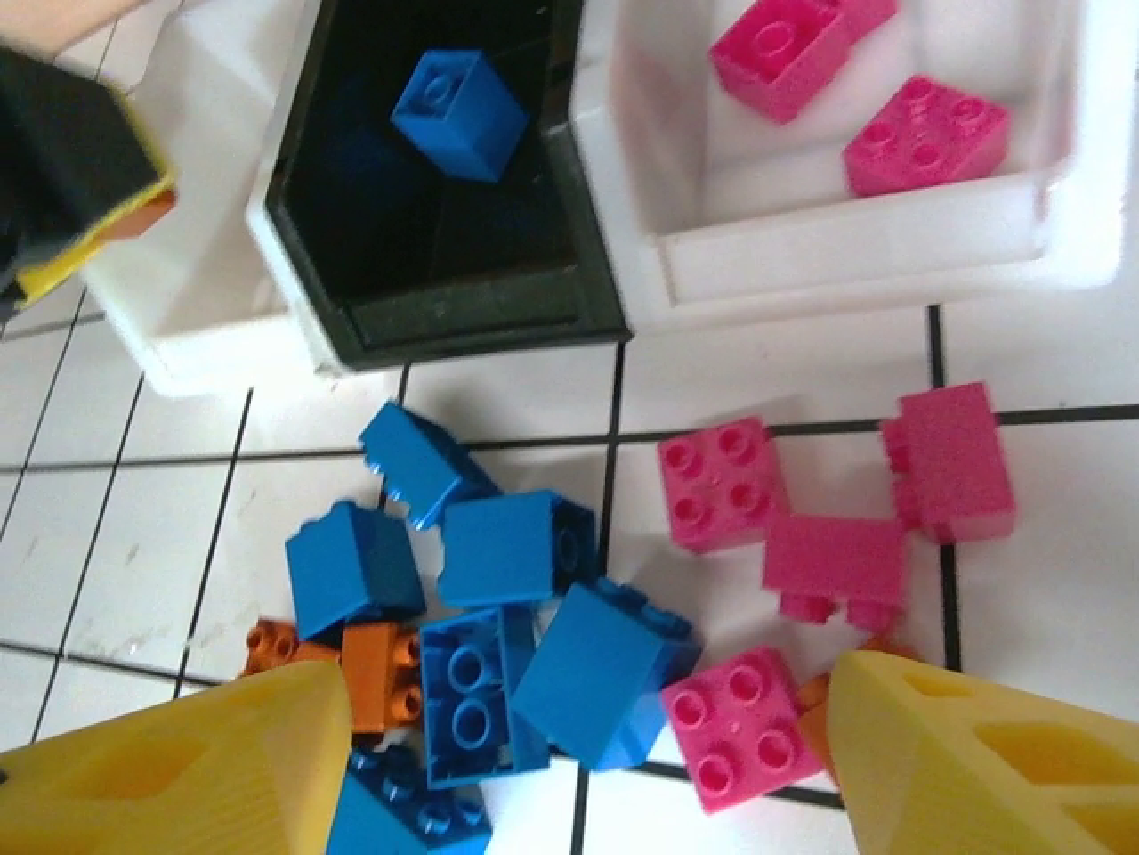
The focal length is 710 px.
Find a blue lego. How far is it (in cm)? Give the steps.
Location: (460, 111)
Opposite edges: (408, 84), (518, 141)
Apparent span = √((518 − 408)² + (141 − 84)²) = 124 px
Physical span ≈ 4.9 cm
Distance from the camera = focal length × physical span ÷ apparent span = 710 × 4.9 ÷ 124 = 28.1 cm
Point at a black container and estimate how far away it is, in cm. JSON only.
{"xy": [444, 319], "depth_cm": 24.3}
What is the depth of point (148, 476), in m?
0.36
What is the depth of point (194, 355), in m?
0.31
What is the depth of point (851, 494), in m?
0.20
